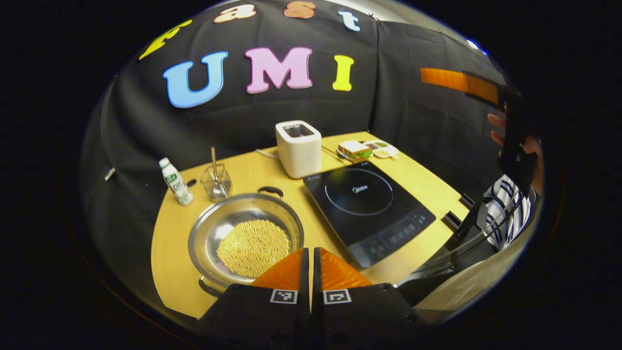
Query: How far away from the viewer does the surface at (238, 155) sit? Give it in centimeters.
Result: 81.2 centimeters.
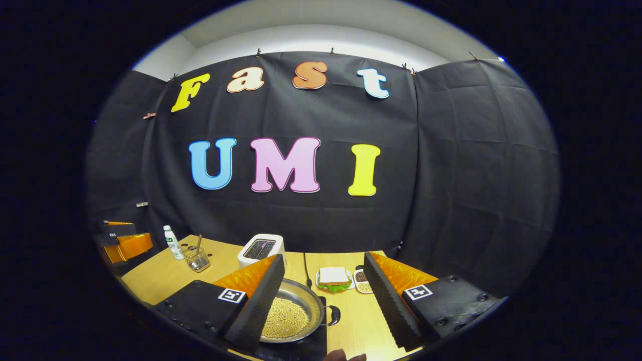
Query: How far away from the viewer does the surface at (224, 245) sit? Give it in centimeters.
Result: 74.0 centimeters.
